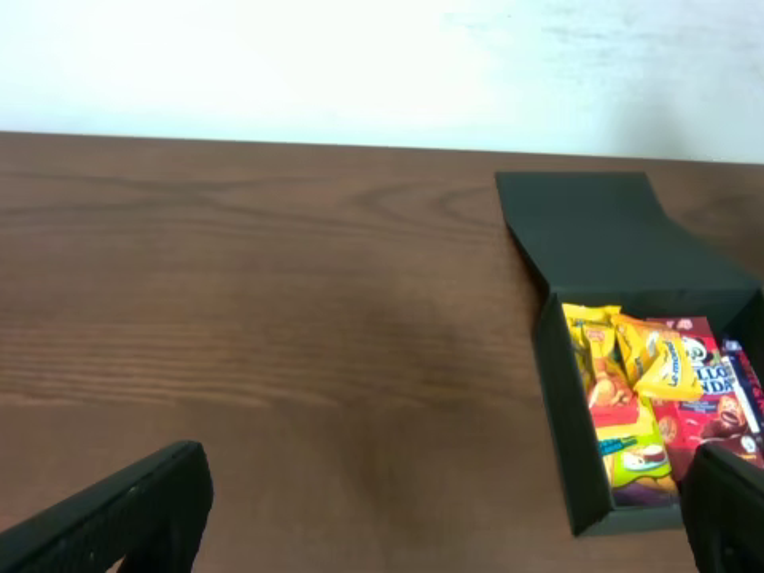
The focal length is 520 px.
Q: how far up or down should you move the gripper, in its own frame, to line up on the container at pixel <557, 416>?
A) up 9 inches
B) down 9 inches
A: B
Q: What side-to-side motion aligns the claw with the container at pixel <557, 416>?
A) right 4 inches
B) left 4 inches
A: A
